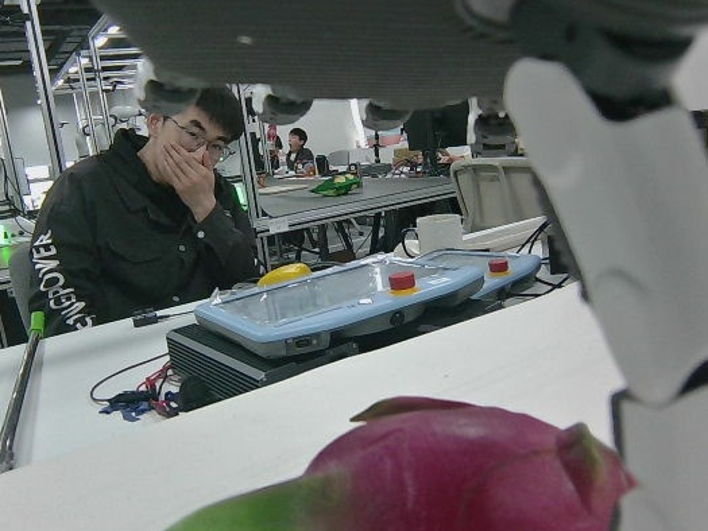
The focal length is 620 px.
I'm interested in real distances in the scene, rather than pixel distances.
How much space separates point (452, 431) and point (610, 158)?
4.99 inches

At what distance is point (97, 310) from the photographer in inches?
49.07

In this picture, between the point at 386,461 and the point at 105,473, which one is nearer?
the point at 386,461

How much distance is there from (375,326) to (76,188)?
90.2 cm

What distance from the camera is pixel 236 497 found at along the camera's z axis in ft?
0.551

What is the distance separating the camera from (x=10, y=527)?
0.354 meters

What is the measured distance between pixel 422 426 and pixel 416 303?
19.04 inches

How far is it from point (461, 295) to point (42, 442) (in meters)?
0.484

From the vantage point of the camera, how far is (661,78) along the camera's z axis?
7.2 centimetres

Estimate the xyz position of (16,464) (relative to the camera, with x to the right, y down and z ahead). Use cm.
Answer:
(-33.5, 19.8, 61.0)

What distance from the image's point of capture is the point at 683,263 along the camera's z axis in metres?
0.074

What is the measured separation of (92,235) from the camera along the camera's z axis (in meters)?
1.268

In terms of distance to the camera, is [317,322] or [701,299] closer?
[701,299]

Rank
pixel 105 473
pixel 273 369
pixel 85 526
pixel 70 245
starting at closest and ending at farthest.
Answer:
pixel 85 526 → pixel 105 473 → pixel 273 369 → pixel 70 245

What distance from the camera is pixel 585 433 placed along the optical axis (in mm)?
185

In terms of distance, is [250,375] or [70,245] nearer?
[250,375]

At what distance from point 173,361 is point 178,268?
583mm

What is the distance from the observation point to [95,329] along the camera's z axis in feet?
3.539

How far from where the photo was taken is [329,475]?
0.176 meters

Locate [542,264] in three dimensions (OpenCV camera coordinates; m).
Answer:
(0.338, -0.002, 1.135)

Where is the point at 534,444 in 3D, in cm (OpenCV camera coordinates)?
(5.1, 5.1, 18.1)

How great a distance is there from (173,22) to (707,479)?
9.1 centimetres

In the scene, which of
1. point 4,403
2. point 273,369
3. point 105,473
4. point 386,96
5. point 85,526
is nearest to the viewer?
point 386,96
